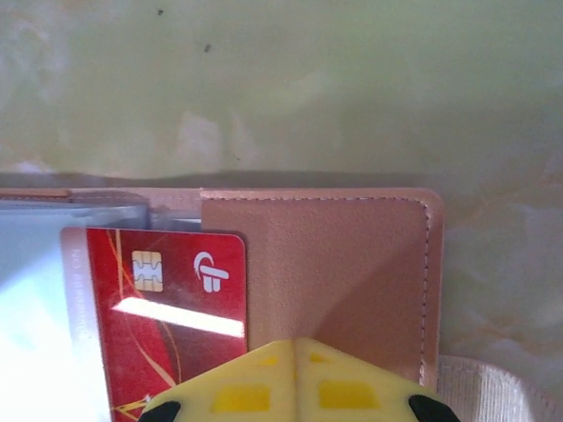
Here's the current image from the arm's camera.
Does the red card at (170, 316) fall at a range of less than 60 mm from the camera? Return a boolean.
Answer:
false
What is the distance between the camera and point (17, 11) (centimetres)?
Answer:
I'd estimate 11.2 cm.
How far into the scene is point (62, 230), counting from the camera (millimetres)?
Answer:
Its depth is about 107 mm.
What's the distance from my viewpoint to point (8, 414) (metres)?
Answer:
Looks like 0.126 m.
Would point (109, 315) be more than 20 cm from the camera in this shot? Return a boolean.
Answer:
false
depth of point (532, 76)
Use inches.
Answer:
3.1 in or so.
